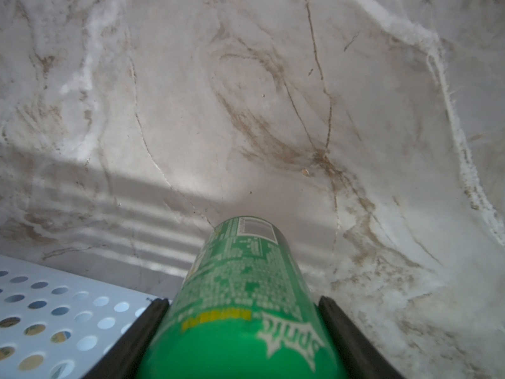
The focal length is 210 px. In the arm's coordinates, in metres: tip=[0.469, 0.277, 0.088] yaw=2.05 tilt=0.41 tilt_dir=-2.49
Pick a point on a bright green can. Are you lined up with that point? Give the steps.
Bright green can: at (215, 322)
Spot straight below the gripper: (251, 255)
Error right in the image: about -0.006 m
Error up in the image: about 0.020 m (measured parallel to the ground, though from here the point appears below the landing spot)
Image right, in the arm's axes = (cos(yaw), sin(yaw)) = (cos(2.05), sin(2.05)) = (-0.461, 0.887)
Image up, in the arm's axes = (-sin(yaw), cos(yaw)) = (-0.887, -0.461)
Move = error right * image right + error up * image up = -0.006 * (-0.461, 0.887) + 0.020 * (-0.887, -0.461) = (-0.015, -0.015) m
Target = tip + move = (0.469, 0.277) + (-0.015, -0.015) = (0.454, 0.262) m
Distance to move = sqrt((-0.015)^2 + (-0.015)^2) = 0.021 m
Lined up (within 0.02 m)? 0.021 >= 0.02, so no
